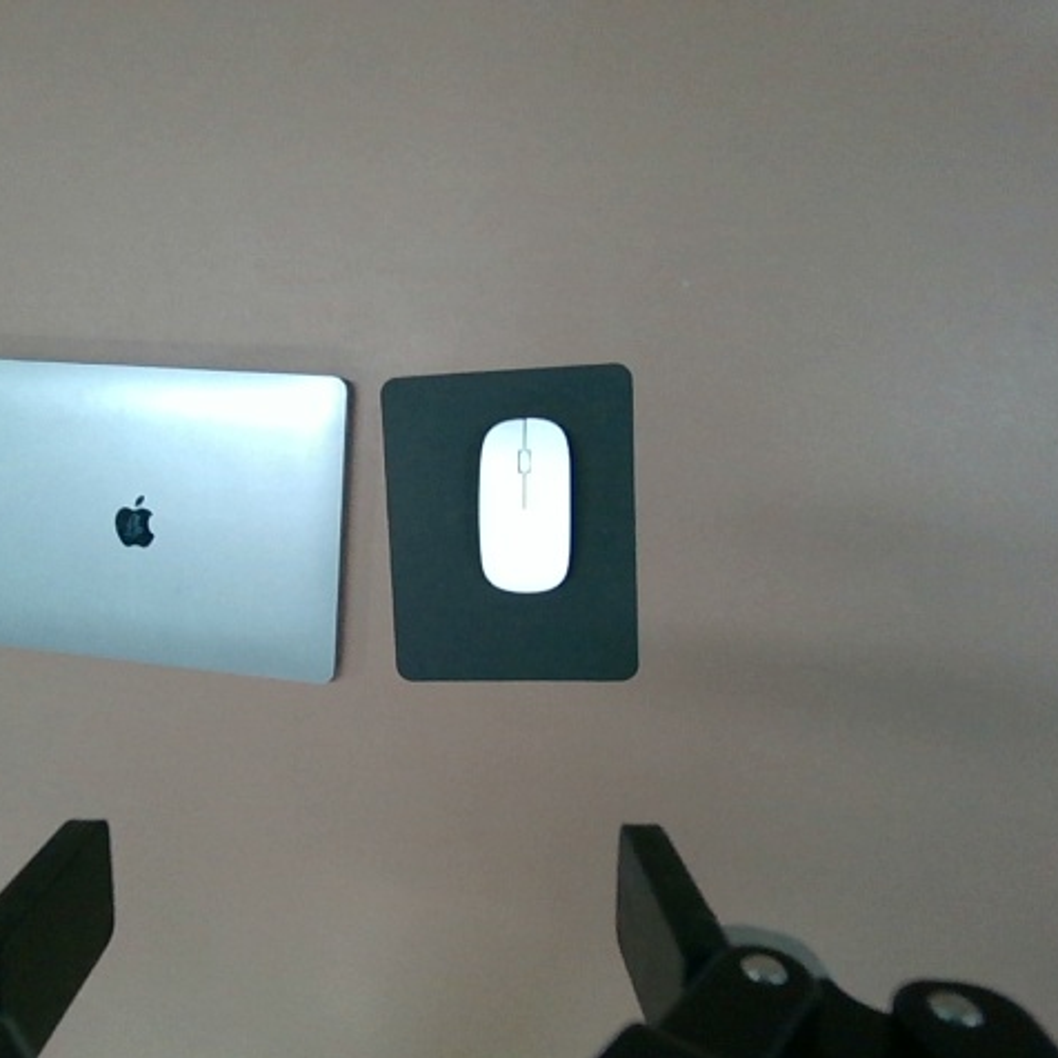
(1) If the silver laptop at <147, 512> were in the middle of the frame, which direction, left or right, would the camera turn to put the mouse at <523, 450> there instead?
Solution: right
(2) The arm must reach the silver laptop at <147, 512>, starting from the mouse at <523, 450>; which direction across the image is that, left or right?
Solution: left
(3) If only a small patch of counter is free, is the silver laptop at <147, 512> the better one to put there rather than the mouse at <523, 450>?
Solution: no
